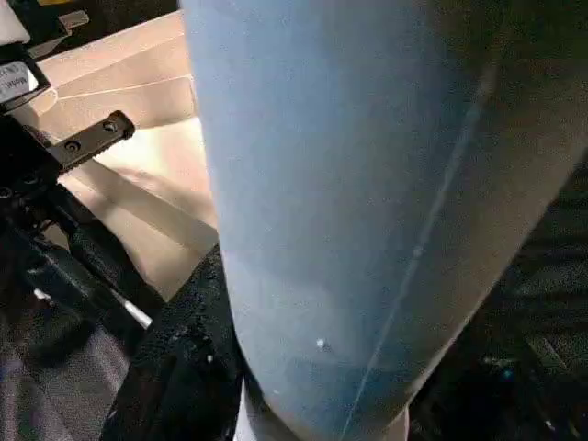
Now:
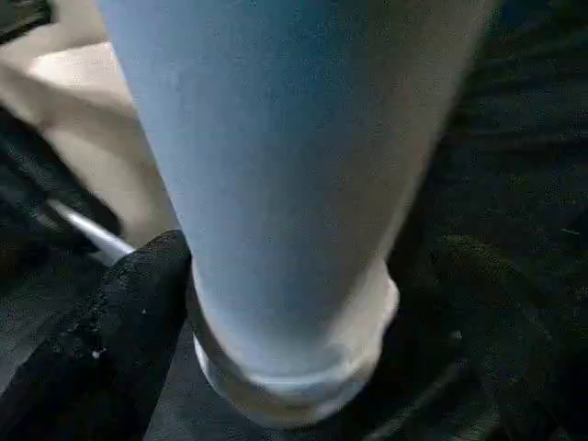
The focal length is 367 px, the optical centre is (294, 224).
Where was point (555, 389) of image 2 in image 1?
out of view
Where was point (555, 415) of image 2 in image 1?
out of view
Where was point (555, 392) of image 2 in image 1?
out of view
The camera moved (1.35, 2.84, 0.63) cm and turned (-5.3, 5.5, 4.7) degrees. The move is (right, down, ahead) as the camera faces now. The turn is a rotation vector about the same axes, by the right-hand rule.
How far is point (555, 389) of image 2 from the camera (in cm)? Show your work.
Same point in image 1: out of view, so can't triangulate
Estimated depth ~ 6.1 cm
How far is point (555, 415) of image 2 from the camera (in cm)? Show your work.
Same point in image 1: out of view, so can't triangulate
Estimated depth ~ 6.0 cm
